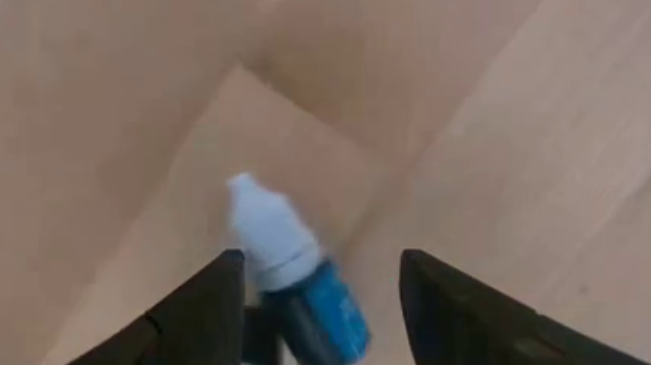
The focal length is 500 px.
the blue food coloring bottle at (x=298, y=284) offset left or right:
Left by 0.4 centimetres.
